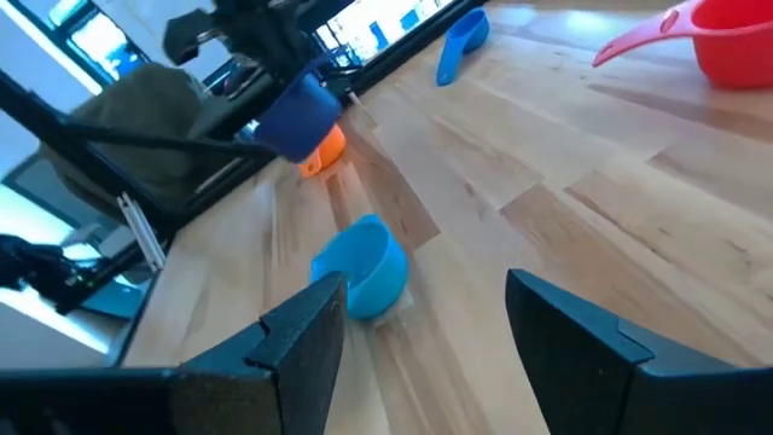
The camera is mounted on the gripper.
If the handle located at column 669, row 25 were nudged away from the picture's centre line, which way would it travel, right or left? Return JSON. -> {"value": "right"}
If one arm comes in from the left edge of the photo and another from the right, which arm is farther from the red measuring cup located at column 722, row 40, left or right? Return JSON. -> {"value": "left"}
